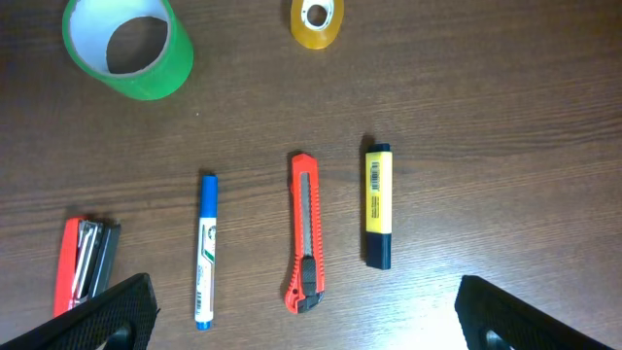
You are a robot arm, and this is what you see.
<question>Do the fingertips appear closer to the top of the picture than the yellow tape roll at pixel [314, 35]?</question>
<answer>no</answer>
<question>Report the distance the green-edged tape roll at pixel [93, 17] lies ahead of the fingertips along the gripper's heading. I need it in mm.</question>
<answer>approximately 230mm</answer>
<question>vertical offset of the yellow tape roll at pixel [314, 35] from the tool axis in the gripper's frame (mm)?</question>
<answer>up by 67mm</answer>
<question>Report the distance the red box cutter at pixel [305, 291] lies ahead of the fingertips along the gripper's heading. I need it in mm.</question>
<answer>approximately 147mm</answer>
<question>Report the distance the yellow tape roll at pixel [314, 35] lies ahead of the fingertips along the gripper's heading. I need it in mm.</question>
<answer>approximately 257mm</answer>
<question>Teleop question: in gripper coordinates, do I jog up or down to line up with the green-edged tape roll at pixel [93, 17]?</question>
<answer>up</answer>
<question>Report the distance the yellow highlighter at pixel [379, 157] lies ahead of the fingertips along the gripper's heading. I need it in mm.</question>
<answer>approximately 202mm</answer>
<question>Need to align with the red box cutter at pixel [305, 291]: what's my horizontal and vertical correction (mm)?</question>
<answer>left by 3mm / down by 147mm</answer>
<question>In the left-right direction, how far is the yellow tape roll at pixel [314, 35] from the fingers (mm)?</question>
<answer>right by 4mm</answer>
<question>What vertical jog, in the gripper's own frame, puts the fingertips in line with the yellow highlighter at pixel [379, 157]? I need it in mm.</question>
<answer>down by 36mm</answer>
